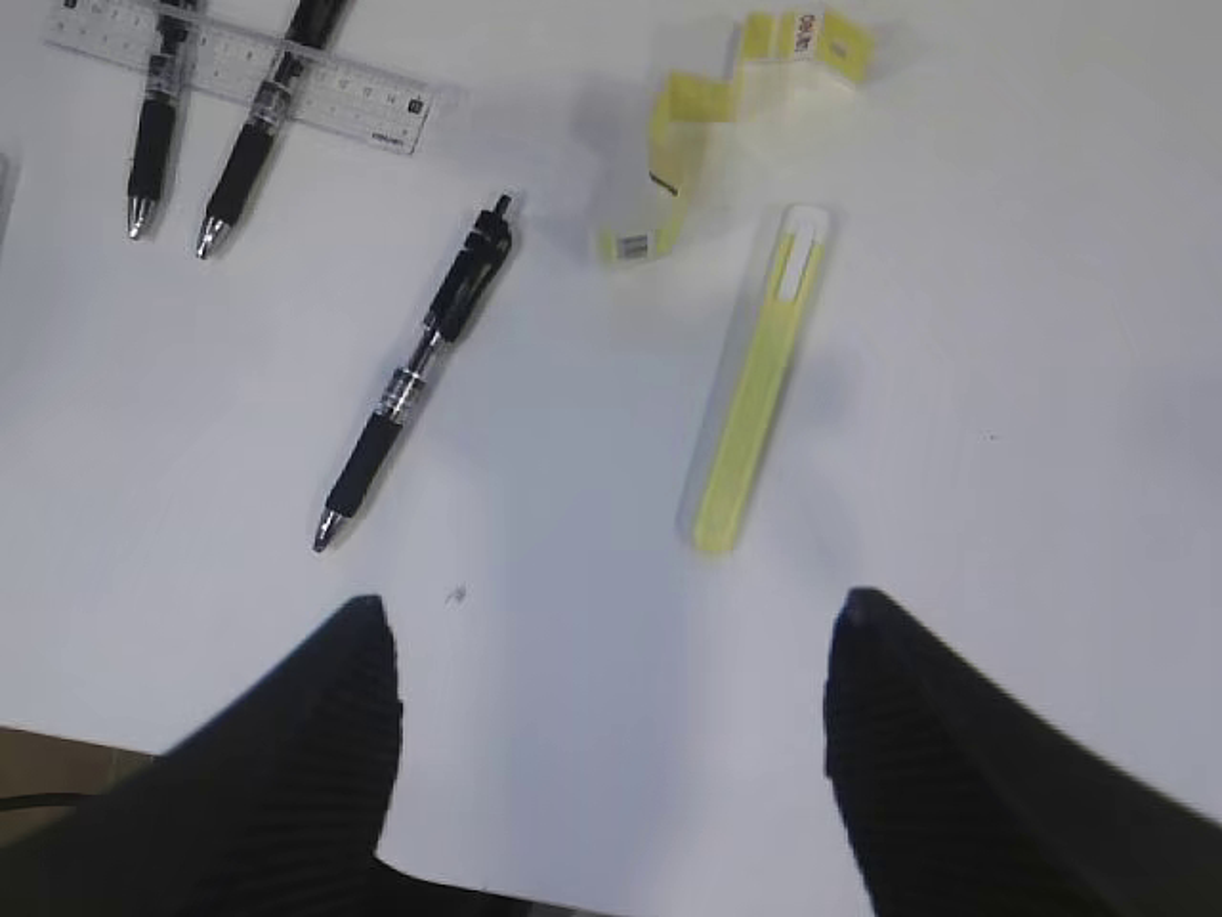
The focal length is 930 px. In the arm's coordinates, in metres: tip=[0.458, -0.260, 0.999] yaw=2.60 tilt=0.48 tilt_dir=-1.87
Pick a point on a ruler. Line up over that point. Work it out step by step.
Ruler: at (375, 106)
Spot straight below the gripper: (667, 515)
Offset right in the image ≈ -0.109 m
Offset up in the image ≈ 0.154 m
Image right, in the arm's axes = (cos(yaw), sin(yaw)) = (cos(2.60), sin(2.60)) = (-0.857, 0.516)
Image up, in the arm's axes = (-sin(yaw), cos(yaw)) = (-0.516, -0.857)
Move = offset right · image right + offset up · image up = -0.109 · (-0.857, 0.516) + 0.154 · (-0.516, -0.857) = (0.014, -0.188) m
Target = tip + move = (0.458, -0.260) + (0.014, -0.188) = (0.472, -0.448) m
Distance to move = √(0.014² + (-0.188)²) = 0.189 m
Lined up before moving (within 0.02 m)? 0.189 ≥ 0.02, so no
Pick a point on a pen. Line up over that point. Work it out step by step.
Pen: at (489, 243)
Spot straight below the gripper: (667, 515)
Offset right in the image ≈ -0.064 m
Offset up in the image ≈ 0.099 m
Image right, in the arm's axes = (cos(yaw), sin(yaw)) = (cos(2.60), sin(2.60)) = (-0.857, 0.516)
Image up, in the arm's axes = (-sin(yaw), cos(yaw)) = (-0.516, -0.857)
Move = offset right · image right + offset up · image up = -0.064 · (-0.857, 0.516) + 0.099 · (-0.516, -0.857) = (0.004, -0.118) m
Target = tip + move = (0.458, -0.260) + (0.004, -0.118) = (0.462, -0.378) m
Distance to move = √(0.004² + (-0.118)²) = 0.118 m
Lined up before moving (within 0.02 m)? 0.118 ≥ 0.02, so no
